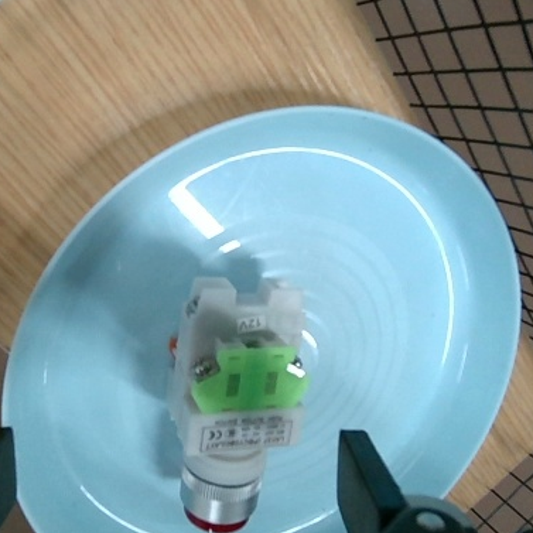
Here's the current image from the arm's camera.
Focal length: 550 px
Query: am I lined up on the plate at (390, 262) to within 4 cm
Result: No
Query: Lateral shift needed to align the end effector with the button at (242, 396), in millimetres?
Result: My estimate is 19 mm right.
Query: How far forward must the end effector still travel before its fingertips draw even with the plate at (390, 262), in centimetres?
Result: Around 3.8 cm forward.
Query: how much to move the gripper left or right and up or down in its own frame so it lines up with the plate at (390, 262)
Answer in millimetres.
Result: Go 75 mm right and 56 mm up.
